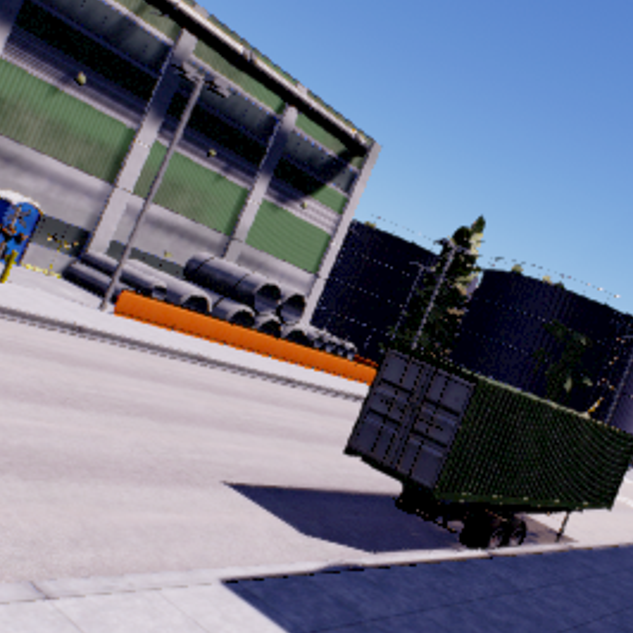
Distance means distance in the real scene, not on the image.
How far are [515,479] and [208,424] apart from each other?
7627mm

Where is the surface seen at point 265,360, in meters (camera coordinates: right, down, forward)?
(-2.07, 2.05, 36.41)

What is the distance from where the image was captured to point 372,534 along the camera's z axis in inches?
588

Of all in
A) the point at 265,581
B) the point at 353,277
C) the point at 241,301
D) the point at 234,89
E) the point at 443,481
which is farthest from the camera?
the point at 353,277

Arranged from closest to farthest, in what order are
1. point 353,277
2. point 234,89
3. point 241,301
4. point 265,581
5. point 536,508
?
point 265,581 → point 536,508 → point 241,301 → point 234,89 → point 353,277

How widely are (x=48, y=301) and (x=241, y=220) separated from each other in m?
19.2

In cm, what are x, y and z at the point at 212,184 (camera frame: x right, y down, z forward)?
(-536, -735, 4464)

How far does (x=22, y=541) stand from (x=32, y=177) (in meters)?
31.0

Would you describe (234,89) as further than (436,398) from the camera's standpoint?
Yes

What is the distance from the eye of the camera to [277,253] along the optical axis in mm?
49580

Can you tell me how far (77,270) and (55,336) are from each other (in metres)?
16.2

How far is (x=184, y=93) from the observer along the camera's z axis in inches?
1640

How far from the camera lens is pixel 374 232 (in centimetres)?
7522

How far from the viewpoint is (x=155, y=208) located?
140 ft

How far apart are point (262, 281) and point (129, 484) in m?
28.0

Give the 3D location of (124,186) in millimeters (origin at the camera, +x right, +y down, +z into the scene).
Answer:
(-9101, -6458, 40852)

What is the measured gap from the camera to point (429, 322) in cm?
6718

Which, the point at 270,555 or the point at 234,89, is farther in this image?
the point at 234,89

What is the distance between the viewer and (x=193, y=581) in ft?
30.4

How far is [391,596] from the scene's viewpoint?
1103cm

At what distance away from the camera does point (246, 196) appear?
46494mm

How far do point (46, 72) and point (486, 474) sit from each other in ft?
97.6
